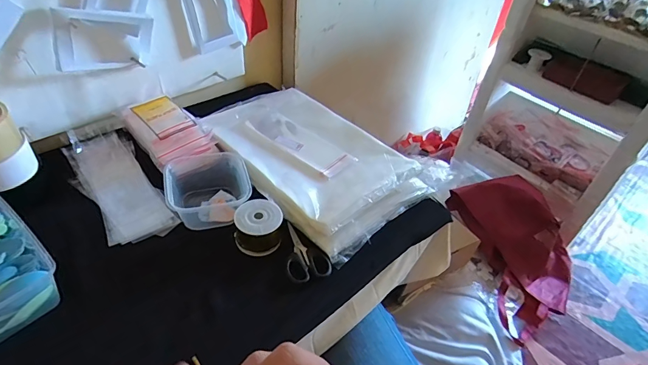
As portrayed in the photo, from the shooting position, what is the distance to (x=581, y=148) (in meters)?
1.313

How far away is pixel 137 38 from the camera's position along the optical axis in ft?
2.166

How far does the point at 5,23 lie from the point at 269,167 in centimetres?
40.4

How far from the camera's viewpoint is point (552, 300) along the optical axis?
117.4 centimetres

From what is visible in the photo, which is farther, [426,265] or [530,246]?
[530,246]

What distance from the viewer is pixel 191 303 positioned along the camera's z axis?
1.656ft

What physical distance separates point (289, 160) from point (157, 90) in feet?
0.986

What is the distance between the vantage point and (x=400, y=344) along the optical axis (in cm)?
59.1

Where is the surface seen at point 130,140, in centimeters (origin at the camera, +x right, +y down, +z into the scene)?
(-33.9, -7.3, 68.9)

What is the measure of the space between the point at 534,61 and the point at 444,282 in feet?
2.411

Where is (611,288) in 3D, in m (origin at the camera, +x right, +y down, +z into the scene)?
(0.956, 0.351, 1.310)

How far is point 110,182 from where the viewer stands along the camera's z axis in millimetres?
634

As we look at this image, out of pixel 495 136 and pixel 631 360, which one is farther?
pixel 495 136

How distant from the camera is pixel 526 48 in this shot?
1209 millimetres

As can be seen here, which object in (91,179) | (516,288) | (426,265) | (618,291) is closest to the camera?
(91,179)

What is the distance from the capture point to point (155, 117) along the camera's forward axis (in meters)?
0.676

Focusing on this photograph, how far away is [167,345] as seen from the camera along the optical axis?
47.1cm

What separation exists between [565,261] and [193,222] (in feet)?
3.867

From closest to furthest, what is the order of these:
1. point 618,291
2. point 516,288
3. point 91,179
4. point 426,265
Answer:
point 91,179
point 426,265
point 516,288
point 618,291

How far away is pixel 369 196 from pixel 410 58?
0.981 meters

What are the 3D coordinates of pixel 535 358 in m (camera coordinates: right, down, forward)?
(0.574, 0.476, 1.066)

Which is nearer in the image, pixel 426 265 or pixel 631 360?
pixel 426 265

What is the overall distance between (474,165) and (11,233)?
141.5 centimetres
